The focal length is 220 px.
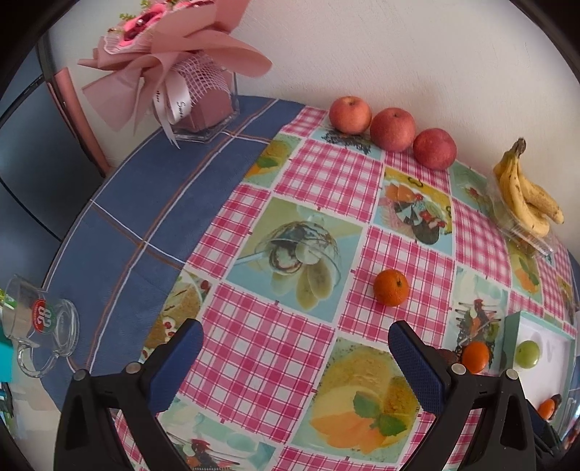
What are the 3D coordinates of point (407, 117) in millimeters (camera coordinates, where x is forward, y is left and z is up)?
(265, -178, 215)

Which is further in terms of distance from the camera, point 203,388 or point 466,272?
point 466,272

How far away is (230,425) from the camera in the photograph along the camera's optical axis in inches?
6.09

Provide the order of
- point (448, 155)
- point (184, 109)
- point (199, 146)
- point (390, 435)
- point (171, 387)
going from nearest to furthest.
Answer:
point (171, 387), point (390, 435), point (184, 109), point (448, 155), point (199, 146)

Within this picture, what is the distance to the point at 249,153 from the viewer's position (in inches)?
11.91

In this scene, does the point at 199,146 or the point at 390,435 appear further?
the point at 199,146

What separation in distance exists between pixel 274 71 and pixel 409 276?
17.48 inches

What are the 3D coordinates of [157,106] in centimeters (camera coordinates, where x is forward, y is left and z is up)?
(22.2, 19.7, 21.5)

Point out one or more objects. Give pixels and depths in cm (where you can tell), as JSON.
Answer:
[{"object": "small mandarin", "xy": [390, 287], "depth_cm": 18.9}, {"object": "wrapped bouquet", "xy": [170, 69]}, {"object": "glass mug", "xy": [40, 322]}]

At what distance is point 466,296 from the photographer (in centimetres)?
20.8

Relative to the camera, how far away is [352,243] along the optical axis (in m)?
0.237

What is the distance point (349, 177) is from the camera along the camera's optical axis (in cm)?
27.5

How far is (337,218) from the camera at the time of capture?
0.818 ft

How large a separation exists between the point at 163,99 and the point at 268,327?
32.1 centimetres

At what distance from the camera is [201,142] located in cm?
31.9

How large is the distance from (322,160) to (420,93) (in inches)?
9.41

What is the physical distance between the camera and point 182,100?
20.1 cm

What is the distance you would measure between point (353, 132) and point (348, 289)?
263 millimetres
